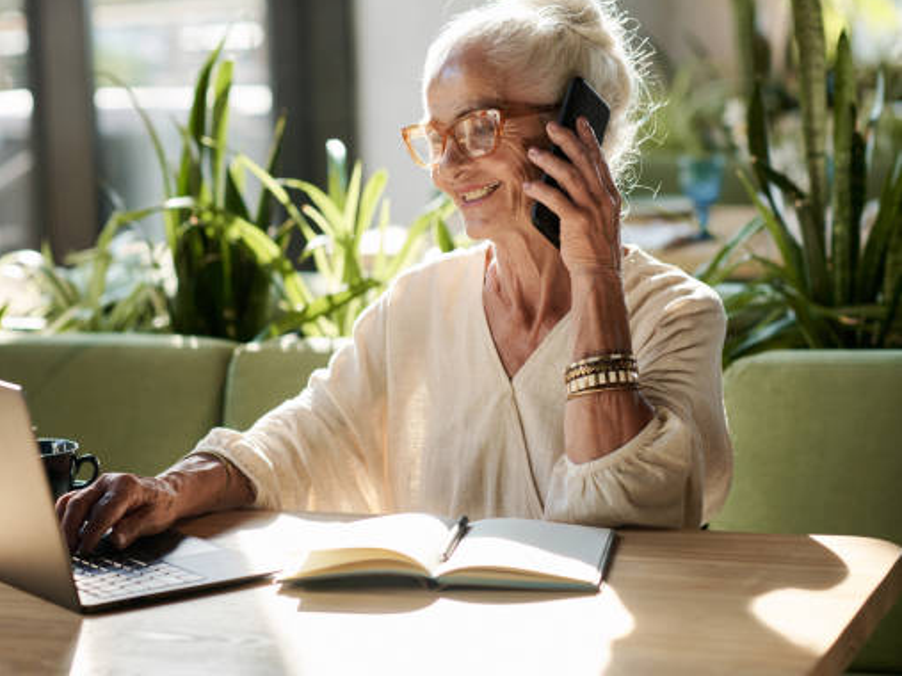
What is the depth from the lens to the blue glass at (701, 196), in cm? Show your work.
Edges: (701, 155), (701, 239)
Physical span parallel to the image plane ~ 26.0 cm
Span in pixels = 239 - 155 = 84 px
Focal length ~ 1330 px
Depth = focal length * physical span / span in pixels = 1330 * 26.0 / 84 = 411.7 cm
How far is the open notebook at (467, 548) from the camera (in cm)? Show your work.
Edges: (306, 548), (610, 557)
Physical span parallel to the image plane ~ 29.8 cm
Span in pixels = sqrt((610 - 306)**2 + (557 - 548)**2) = 304 px
Depth = focal length * physical span / span in pixels = 1330 * 29.8 / 304 = 130.4 cm
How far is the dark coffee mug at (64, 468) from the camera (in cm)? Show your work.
Edges: (38, 438), (57, 499)
Physical span parallel to the image plane ~ 7.3 cm
Span in pixels = sqrt((57 - 38)**2 + (499 - 438)**2) = 64 px
Depth = focal length * physical span / span in pixels = 1330 * 7.3 / 64 = 151.7 cm
